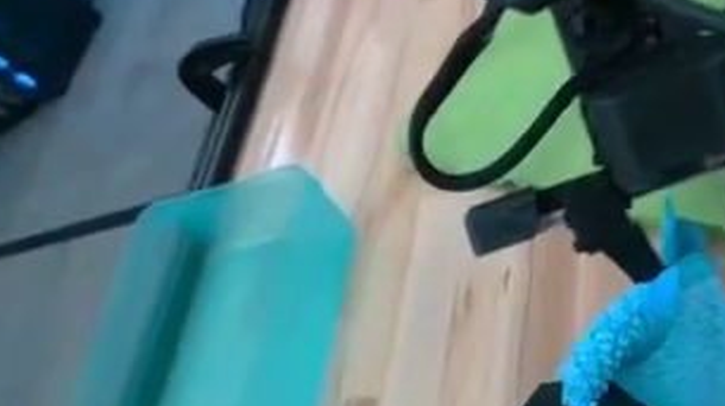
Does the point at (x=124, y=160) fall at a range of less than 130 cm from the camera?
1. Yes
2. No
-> 2
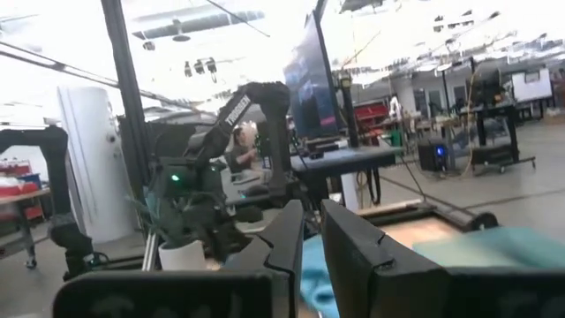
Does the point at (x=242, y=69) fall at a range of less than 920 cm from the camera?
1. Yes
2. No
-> 1
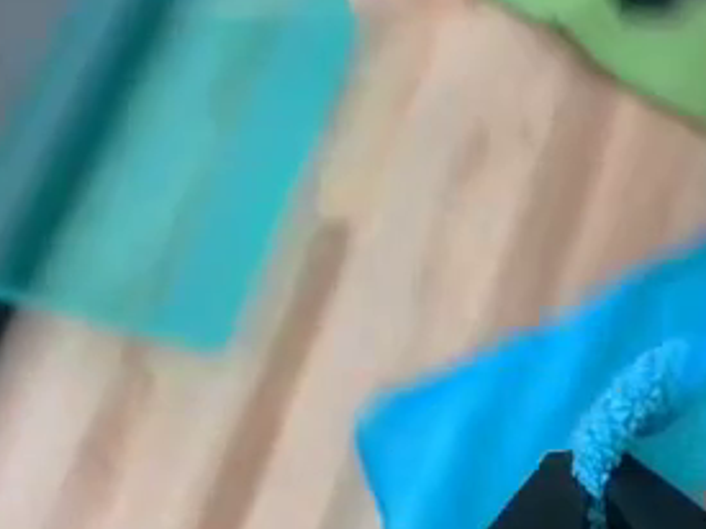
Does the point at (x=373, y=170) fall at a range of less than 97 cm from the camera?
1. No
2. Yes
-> 2
